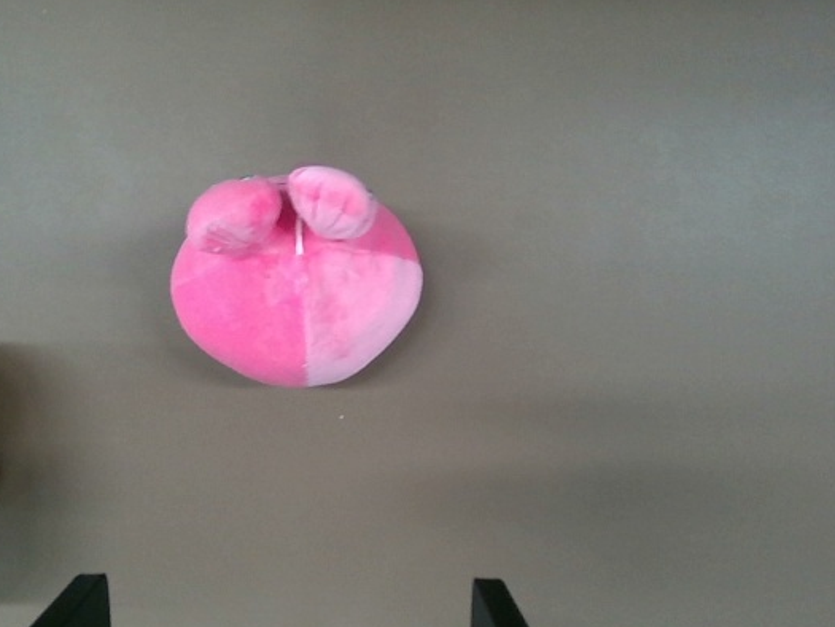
To widen the gap from the toy, which vertical direction should the gripper move in the picture?
Answer:
down
Please indicate whether the gripper jaws are to the right or left of the toy in the image.
Answer:
right
